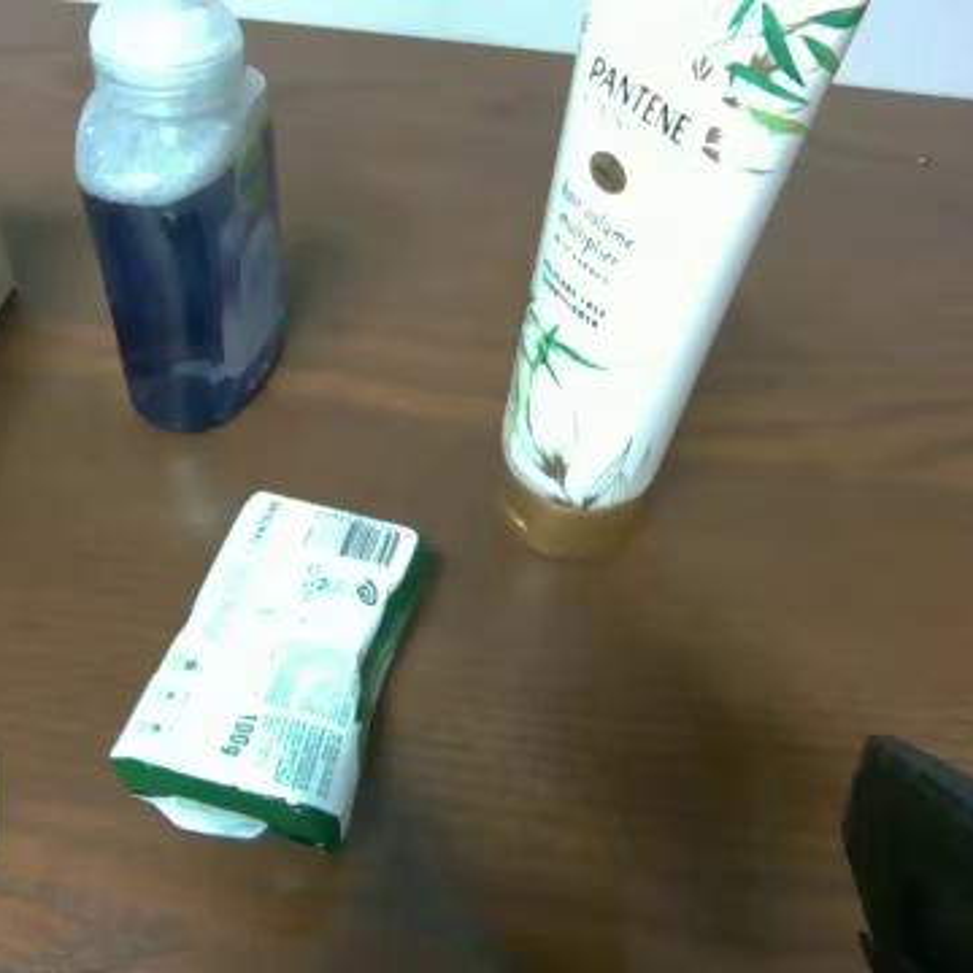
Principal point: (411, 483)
Using camera axes x right, y down, z forward, what displacement in inches would take the gripper's fingertips to the green-white packet? (-1.5, 0.9, 4.0)
Write the position of the white Pantene tube relative to the camera as x, y, z, in inches, using the axes x right, y down, z forward. (2.2, -3.1, 6.5)
